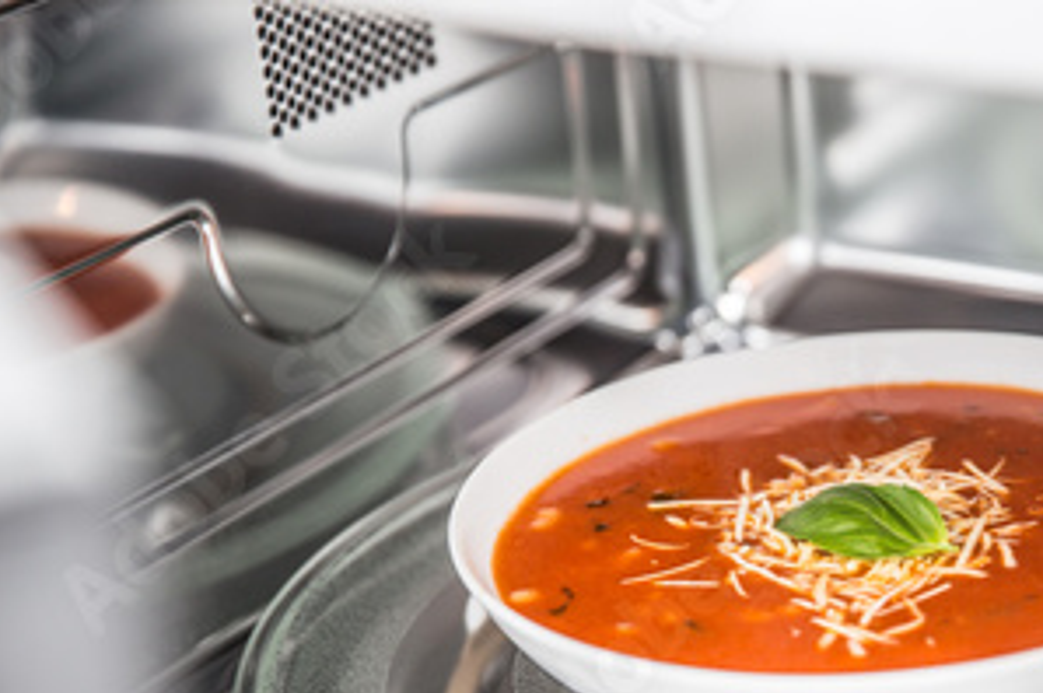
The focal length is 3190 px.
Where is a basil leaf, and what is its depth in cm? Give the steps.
Position in the image: (869, 523)
Endpoints: (778, 519), (946, 526)
Apparent size = √((946 - 778)² + (526 - 519)²) = 168 px
True size ≈ 4.7 cm
Distance from the camera = focal length · true size / apparent size = 3190 · 4.7 / 168 = 89.2 cm
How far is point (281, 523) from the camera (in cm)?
98.6
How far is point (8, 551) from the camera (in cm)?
79.2
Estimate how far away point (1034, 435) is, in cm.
97.4
